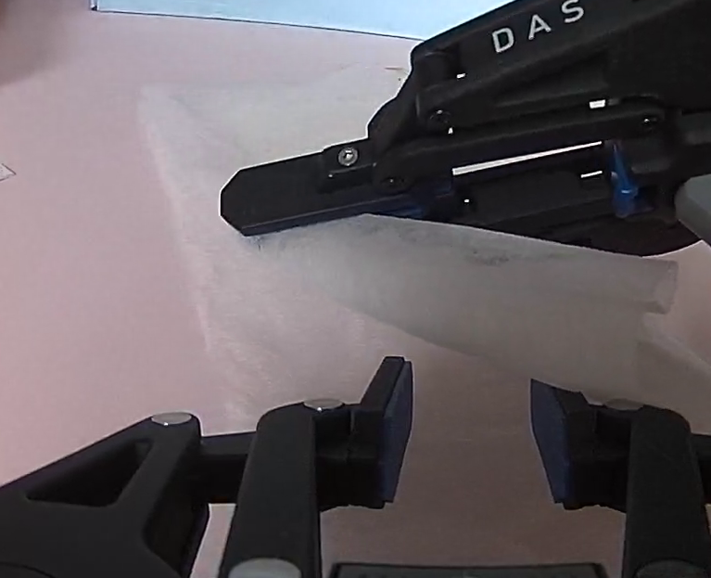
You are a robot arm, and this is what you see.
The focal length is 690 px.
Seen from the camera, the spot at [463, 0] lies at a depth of 539 millimetres.
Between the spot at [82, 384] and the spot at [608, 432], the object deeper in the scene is the spot at [82, 384].
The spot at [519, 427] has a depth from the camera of 195 millimetres.
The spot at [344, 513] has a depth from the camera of 163 millimetres.
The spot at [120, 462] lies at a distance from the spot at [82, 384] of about 98 millimetres.
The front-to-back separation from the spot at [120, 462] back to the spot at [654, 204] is 74 millimetres.
